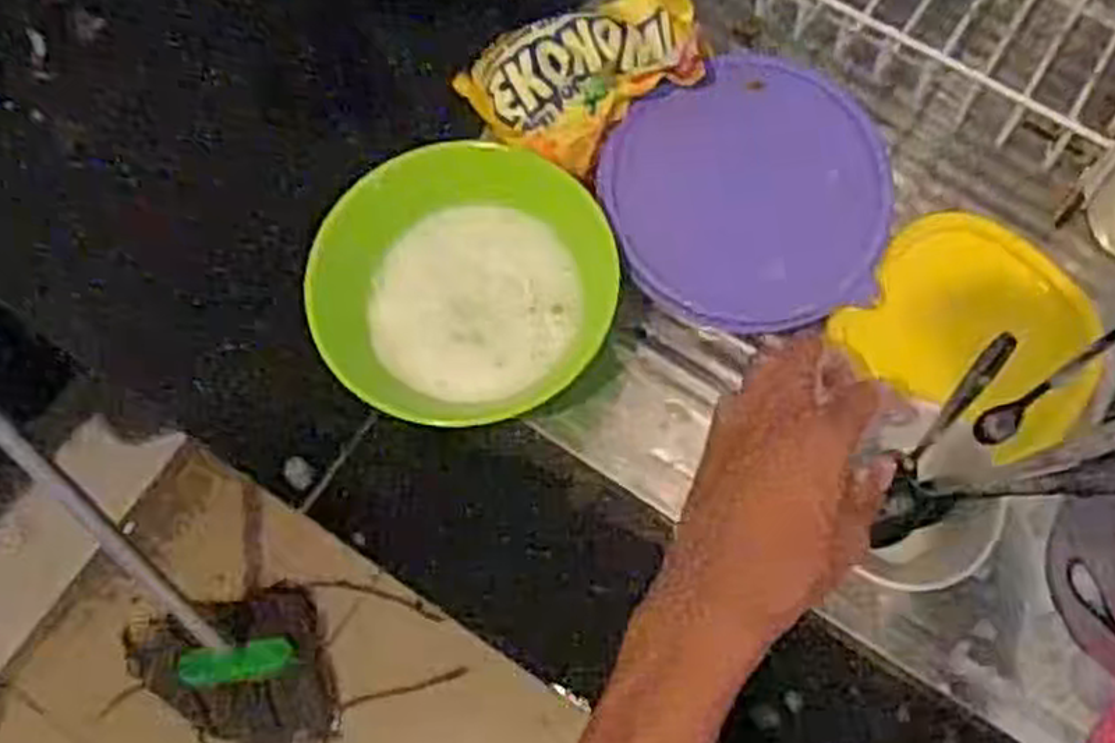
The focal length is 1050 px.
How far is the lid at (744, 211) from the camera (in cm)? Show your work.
Edge pixels: (596, 192), (893, 192)
Real span ≈ 16.5 cm
Span in pixels = 893 − 596 = 297 px
Distance from the camera = focal length × real span / span in pixels = 1050 × 16.5 / 297 = 58.3 cm
